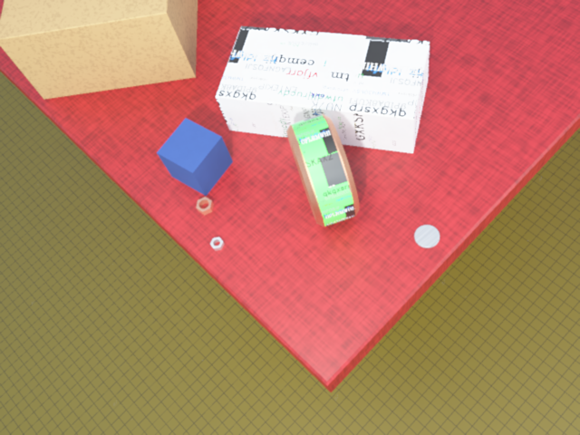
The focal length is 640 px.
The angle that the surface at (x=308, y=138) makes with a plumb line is 83°.
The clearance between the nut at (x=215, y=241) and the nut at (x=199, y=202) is 2.7 centimeters.
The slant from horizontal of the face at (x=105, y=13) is 0°.
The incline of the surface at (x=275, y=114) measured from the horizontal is 90°.
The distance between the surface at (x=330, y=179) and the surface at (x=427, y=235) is 10.2 centimeters.
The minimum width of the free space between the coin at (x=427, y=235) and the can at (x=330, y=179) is 5.0 centimeters.
